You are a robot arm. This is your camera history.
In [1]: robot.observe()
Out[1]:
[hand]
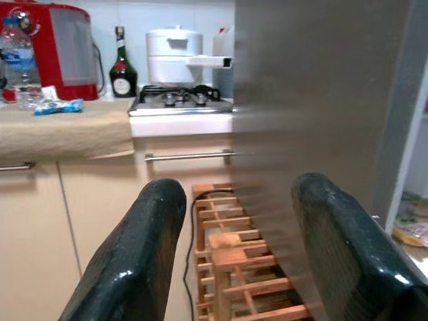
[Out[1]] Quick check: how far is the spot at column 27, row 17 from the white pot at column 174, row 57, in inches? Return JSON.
{"answer_in": 15.9}
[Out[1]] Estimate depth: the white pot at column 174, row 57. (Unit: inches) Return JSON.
{"answer_in": 32.3}
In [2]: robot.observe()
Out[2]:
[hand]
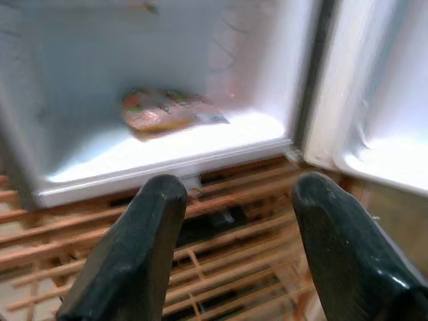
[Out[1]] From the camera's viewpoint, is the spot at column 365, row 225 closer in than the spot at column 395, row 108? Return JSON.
{"answer": true}
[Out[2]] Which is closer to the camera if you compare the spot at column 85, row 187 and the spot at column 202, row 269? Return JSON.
{"answer": "spot at column 85, row 187"}
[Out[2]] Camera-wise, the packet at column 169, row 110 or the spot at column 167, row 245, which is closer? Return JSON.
{"answer": "spot at column 167, row 245"}
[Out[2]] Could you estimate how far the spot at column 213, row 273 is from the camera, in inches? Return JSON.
{"answer_in": 21.1}
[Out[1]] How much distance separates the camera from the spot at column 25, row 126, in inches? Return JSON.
{"answer_in": 21.2}
